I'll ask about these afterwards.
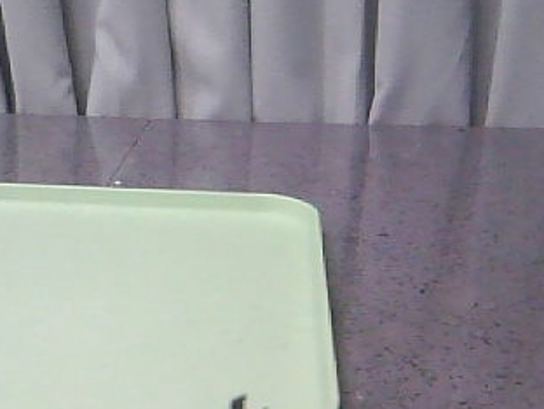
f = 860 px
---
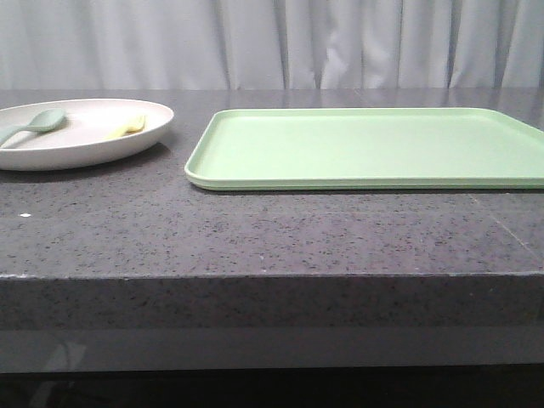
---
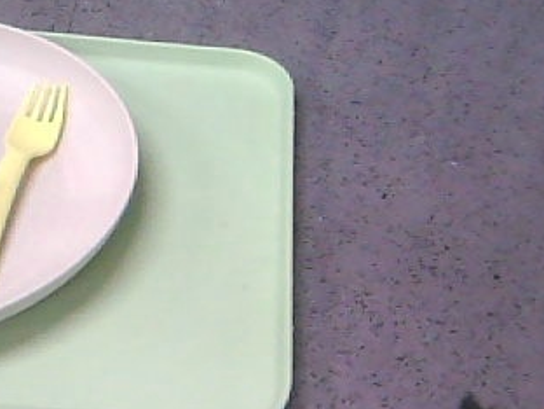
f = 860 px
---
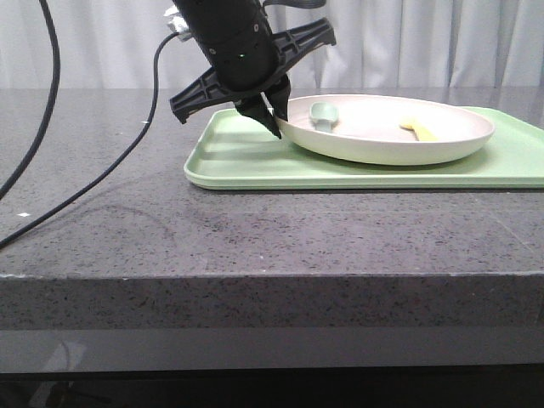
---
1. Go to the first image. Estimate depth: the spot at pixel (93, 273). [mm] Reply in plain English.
The photo places the spot at pixel (93, 273) at a depth of 421mm.
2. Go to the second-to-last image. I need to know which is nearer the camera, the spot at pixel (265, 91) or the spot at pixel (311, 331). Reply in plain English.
Between the spot at pixel (311, 331) and the spot at pixel (265, 91), the nearer to the camera turns out to be the spot at pixel (311, 331).
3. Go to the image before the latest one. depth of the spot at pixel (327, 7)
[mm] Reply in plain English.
The depth of the spot at pixel (327, 7) is 572mm.
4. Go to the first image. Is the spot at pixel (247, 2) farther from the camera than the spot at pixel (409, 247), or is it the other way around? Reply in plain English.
Between the spot at pixel (409, 247) and the spot at pixel (247, 2), the one that lies farther from the camera is the spot at pixel (247, 2).
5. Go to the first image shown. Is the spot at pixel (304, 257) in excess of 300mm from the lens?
Yes.
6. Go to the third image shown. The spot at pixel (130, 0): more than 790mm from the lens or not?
No.
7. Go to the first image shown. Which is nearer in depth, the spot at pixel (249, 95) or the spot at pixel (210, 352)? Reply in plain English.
Comparing the spot at pixel (249, 95) and the spot at pixel (210, 352), the smaller distance from the camera belongs to the spot at pixel (210, 352).
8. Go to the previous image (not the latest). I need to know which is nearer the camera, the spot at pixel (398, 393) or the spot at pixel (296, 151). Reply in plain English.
Of the spot at pixel (398, 393) and the spot at pixel (296, 151), nearest the camera position is the spot at pixel (398, 393).
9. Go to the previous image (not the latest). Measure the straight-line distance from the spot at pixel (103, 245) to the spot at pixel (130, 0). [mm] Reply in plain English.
The spot at pixel (130, 0) lies at a distance from the spot at pixel (103, 245) of about 218mm.
